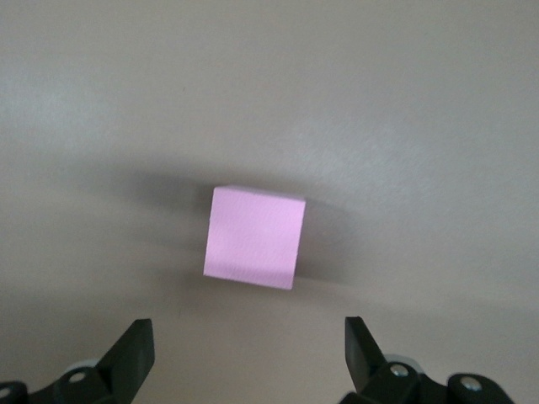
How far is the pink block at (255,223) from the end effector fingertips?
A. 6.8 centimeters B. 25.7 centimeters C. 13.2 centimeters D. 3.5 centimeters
A.
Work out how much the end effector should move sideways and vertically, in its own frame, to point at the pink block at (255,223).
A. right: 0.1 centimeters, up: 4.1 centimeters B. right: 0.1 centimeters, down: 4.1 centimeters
A.
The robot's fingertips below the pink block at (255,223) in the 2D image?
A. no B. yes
B.
